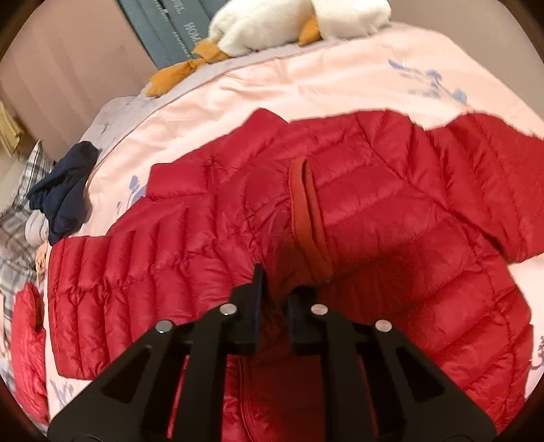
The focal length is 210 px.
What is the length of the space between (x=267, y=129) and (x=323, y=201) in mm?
114

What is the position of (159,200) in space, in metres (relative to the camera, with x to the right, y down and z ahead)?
(-0.136, -0.019, 0.224)

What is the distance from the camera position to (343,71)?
1.003 feet

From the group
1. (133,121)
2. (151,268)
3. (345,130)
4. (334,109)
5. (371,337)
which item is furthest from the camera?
(133,121)

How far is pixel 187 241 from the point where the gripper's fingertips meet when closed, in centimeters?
8.2

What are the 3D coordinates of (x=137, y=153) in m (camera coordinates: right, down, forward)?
(-0.283, -0.132, 0.358)

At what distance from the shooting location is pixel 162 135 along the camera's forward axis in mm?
350

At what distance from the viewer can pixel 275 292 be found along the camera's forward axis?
10.3cm

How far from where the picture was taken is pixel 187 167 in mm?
235

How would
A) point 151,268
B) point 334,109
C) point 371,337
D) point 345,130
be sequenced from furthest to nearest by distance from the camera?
point 334,109, point 345,130, point 151,268, point 371,337

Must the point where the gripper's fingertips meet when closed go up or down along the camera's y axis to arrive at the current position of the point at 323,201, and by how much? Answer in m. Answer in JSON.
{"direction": "up", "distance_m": 0.048}

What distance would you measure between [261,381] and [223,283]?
72 mm

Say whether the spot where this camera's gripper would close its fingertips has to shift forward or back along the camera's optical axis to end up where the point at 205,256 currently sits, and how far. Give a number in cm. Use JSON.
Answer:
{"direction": "forward", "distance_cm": 2.4}

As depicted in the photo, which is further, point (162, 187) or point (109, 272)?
point (162, 187)

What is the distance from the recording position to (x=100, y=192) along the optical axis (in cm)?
38.8

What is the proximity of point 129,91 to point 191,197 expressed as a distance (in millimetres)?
1122

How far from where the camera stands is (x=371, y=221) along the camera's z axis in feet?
0.427

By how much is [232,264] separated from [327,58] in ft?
1.279

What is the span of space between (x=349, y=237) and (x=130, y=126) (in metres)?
0.524

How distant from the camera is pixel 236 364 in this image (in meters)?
0.110

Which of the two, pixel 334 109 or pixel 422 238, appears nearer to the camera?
pixel 422 238

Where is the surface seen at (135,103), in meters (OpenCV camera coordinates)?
(-0.582, -0.476, 0.649)

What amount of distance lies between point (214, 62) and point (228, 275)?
1.848 feet

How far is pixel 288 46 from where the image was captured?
372 millimetres

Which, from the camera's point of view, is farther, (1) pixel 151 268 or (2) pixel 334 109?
(2) pixel 334 109

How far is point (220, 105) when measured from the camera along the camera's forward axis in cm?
33.4

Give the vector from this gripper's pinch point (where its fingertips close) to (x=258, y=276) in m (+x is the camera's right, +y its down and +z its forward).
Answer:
(-0.008, -0.005, -0.024)
